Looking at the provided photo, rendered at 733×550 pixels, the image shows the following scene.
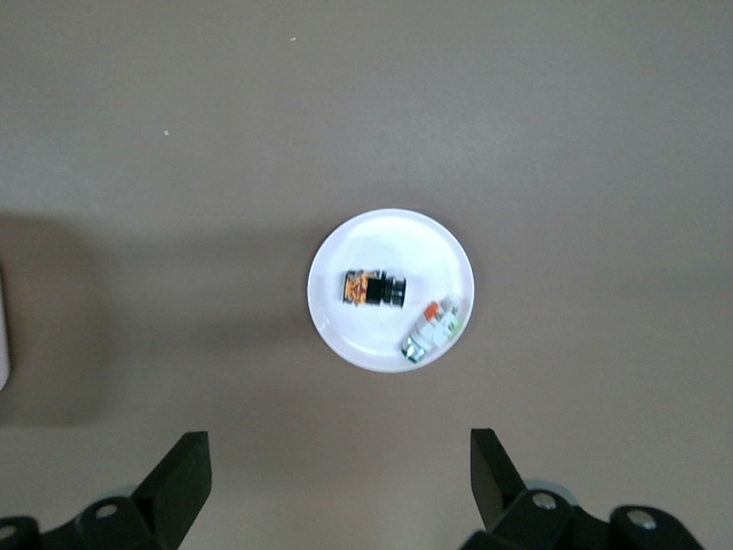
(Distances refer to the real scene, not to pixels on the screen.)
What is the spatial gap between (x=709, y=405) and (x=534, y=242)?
306 mm

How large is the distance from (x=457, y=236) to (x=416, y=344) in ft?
0.423

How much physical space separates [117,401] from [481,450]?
537mm

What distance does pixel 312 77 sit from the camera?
464mm

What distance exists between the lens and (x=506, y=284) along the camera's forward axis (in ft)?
1.670

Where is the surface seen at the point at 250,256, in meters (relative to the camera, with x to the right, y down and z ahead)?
(-0.134, -0.023, 0.502)

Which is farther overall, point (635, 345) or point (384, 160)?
point (635, 345)

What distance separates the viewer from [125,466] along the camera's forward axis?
553 millimetres

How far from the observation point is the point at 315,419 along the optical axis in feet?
1.774

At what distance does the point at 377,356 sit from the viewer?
20.42 inches

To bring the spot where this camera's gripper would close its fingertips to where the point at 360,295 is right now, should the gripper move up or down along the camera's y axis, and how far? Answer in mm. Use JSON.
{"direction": "up", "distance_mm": 40}

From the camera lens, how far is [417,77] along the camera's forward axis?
464 millimetres

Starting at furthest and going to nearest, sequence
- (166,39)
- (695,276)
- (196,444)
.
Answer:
(695,276), (166,39), (196,444)

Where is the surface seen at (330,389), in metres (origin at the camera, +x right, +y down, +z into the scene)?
(-0.046, 0.135, 0.533)

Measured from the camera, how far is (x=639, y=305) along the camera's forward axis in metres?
0.513

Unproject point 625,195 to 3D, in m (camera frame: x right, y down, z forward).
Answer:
(0.285, -0.090, 0.488)

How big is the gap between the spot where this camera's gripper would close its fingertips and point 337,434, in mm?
405

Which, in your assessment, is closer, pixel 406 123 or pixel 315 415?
pixel 406 123

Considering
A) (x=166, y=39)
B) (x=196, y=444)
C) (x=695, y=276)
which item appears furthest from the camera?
(x=695, y=276)

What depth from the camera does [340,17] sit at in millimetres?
452

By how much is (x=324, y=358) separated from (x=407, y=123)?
0.924 feet

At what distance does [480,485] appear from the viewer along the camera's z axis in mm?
136

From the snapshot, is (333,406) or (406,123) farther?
(333,406)

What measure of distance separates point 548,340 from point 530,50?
32.1 centimetres

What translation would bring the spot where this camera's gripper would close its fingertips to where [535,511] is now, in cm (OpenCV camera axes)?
(4.9, -0.6, -6.4)

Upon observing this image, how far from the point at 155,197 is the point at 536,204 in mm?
423

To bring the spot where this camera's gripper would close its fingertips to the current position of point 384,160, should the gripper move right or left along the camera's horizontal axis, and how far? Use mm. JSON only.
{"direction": "right", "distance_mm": 27}
